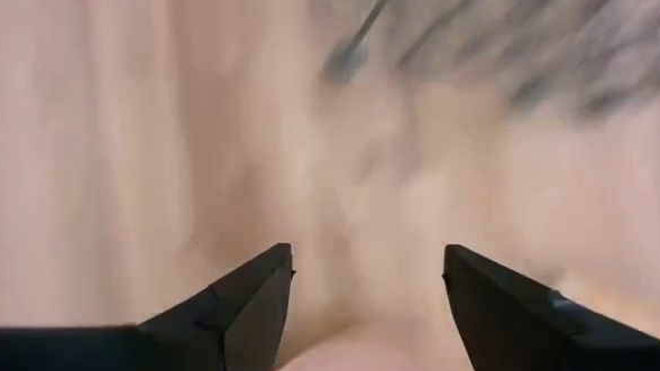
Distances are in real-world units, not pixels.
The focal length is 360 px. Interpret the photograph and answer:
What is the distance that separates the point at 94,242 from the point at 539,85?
0.41 metres

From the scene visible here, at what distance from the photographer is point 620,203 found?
355 mm

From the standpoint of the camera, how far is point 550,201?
1.116 ft

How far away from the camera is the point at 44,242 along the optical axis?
0.26 meters

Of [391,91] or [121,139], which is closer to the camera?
[121,139]

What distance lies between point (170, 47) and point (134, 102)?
51mm

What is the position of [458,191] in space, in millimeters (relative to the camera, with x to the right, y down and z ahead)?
(114, 5, 321)

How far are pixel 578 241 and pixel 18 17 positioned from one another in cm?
50.1

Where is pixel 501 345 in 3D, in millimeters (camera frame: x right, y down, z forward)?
(36, 34, 76)

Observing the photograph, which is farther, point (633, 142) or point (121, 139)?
point (633, 142)

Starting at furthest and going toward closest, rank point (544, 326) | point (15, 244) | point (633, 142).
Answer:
point (633, 142), point (15, 244), point (544, 326)

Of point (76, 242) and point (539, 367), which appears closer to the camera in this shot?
point (539, 367)

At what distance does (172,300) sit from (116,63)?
18.3 centimetres

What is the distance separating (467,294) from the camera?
9.0 cm

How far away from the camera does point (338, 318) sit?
0.952 feet

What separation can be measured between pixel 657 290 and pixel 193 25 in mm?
497

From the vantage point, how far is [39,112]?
0.26 m

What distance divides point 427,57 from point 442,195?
0.12 m

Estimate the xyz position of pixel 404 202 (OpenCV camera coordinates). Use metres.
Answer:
(0.064, 0.014, 0.310)

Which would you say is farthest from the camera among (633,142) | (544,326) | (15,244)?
(633,142)

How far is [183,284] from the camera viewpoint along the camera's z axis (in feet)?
0.89

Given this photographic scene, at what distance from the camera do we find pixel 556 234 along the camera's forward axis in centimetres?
33.8

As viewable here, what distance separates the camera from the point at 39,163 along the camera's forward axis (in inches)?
10.22
